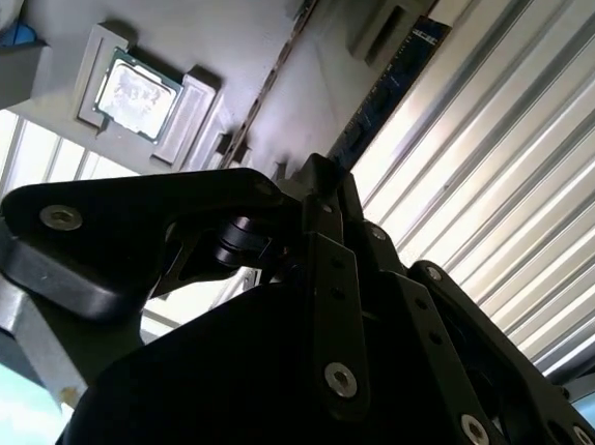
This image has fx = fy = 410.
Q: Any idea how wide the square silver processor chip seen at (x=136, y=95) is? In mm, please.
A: 36 mm
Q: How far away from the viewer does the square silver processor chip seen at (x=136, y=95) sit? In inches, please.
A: 8.2 in
